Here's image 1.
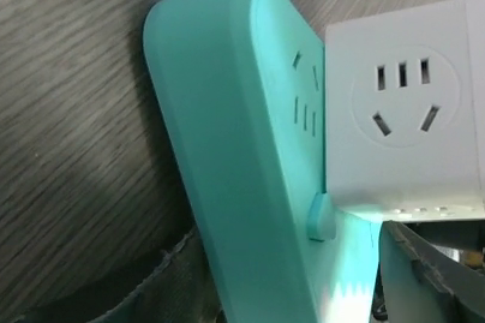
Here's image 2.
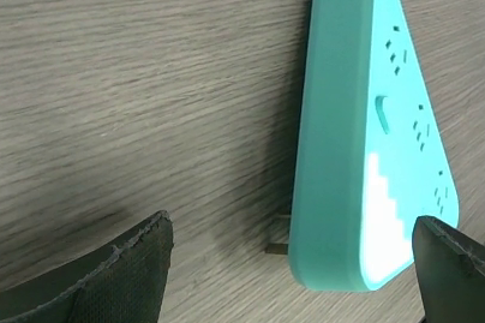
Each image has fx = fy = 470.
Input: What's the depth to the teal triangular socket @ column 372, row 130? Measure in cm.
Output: 18.1 cm
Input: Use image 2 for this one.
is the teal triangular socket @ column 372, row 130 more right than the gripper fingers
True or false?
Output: true
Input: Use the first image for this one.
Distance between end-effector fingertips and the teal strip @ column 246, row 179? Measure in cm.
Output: 3.7 cm
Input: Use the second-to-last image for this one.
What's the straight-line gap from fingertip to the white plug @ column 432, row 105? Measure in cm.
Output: 5.5 cm
